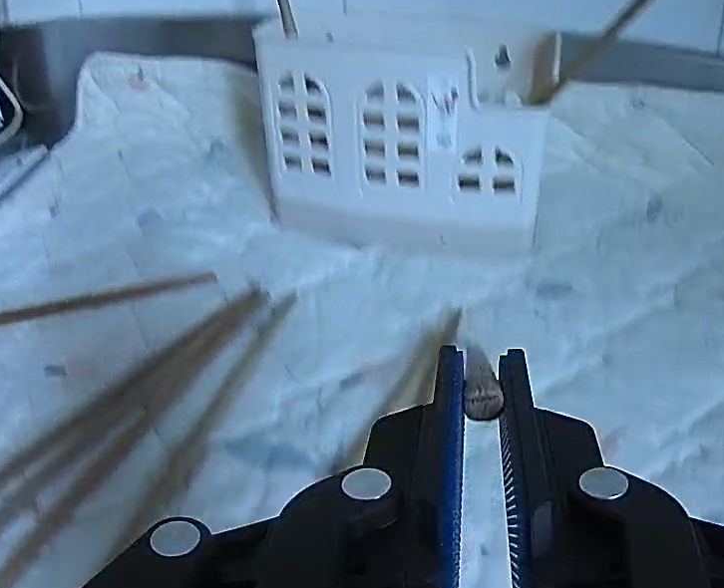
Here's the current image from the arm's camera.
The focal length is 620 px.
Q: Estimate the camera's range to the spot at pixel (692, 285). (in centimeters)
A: 36.5 centimeters.
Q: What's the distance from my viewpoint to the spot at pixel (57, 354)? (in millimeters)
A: 350 millimeters.
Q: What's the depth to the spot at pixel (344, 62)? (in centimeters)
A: 35.3 centimeters.
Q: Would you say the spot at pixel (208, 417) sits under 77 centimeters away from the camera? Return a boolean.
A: True
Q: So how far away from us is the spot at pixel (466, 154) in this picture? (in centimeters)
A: 37.0 centimeters.
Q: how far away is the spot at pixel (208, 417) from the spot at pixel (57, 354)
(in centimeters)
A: 11.9 centimeters.
